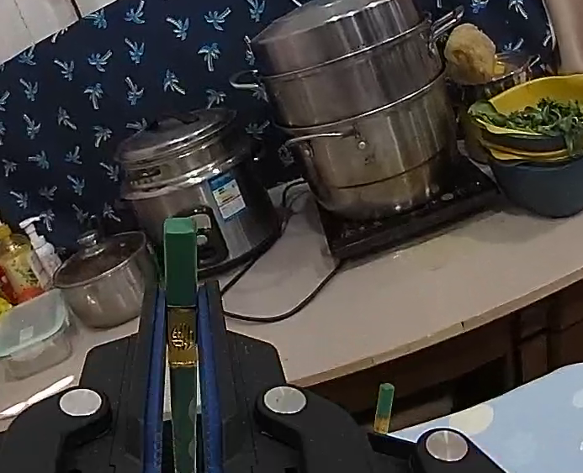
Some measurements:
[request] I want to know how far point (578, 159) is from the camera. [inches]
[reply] Approximately 24.1 in.
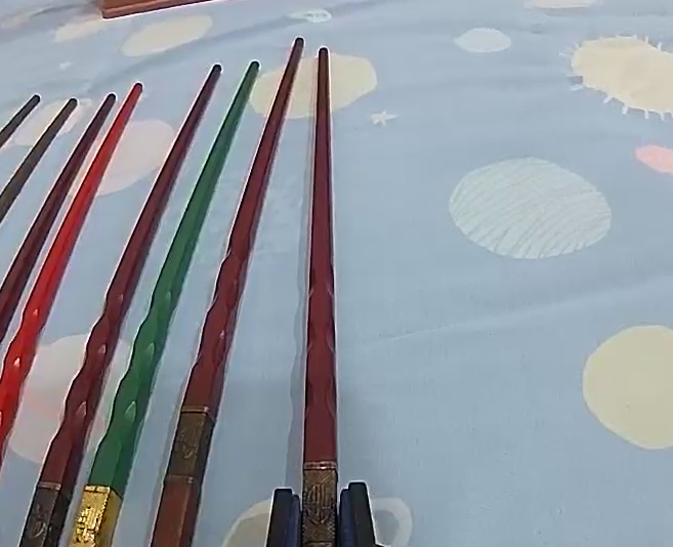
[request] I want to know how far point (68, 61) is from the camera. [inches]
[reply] Approximately 12.6 in.
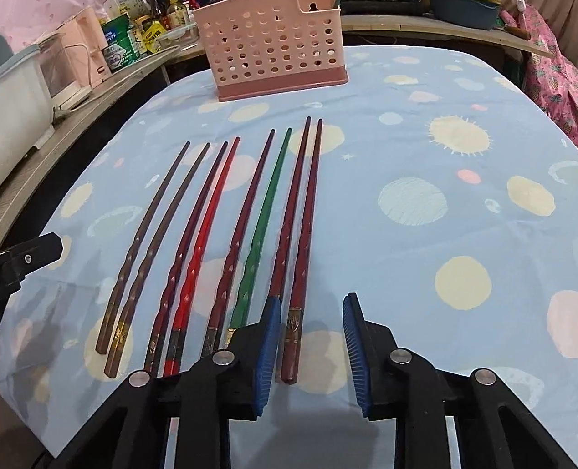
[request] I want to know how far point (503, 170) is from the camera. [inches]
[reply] Approximately 7.1 in.
